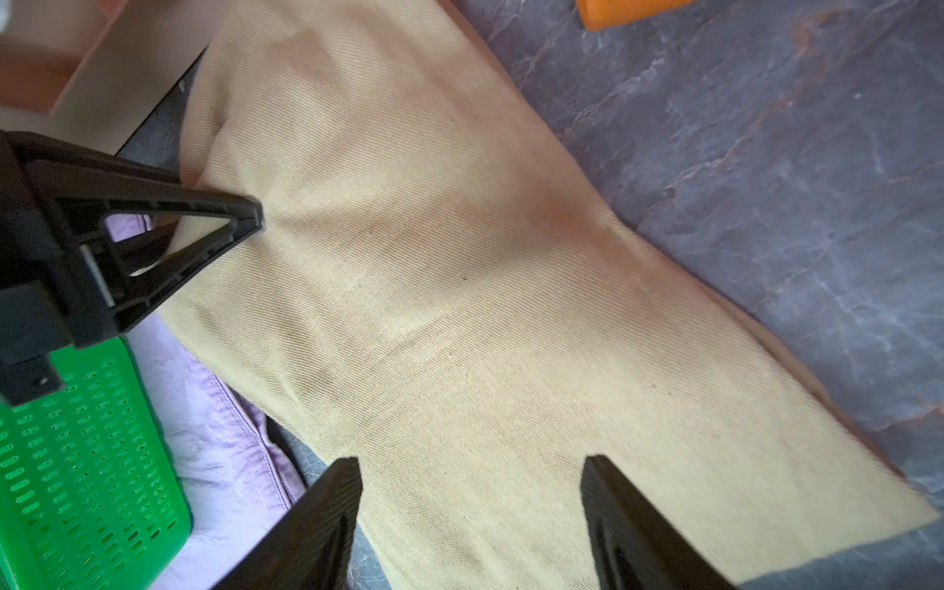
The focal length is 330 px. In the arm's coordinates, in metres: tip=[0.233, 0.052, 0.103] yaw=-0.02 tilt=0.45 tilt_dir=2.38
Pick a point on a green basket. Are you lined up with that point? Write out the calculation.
Green basket: at (93, 507)
Where the gripper would land: (516, 380)
Gap right in the image ≈ -0.281 m
Gap up in the image ≈ -0.111 m
Image right, in the arm's axes = (cos(yaw), sin(yaw)) = (cos(-0.02), sin(-0.02)) = (1.000, -0.020)
Image up, in the arm's axes = (-sin(yaw), cos(yaw)) = (0.020, 1.000)
Move = gap right * image right + gap up * image up = -0.281 * (1.000, -0.020) + (-0.111) * (0.020, 1.000) = (-0.283, -0.105) m
Goal = tip + move = (0.233, 0.052) + (-0.283, -0.105) = (-0.050, -0.053) m
Distance to move = sqrt((-0.283)^2 + (-0.105)^2) = 0.302 m
Lined up (within 0.02 m)? 0.302 >= 0.02, so no
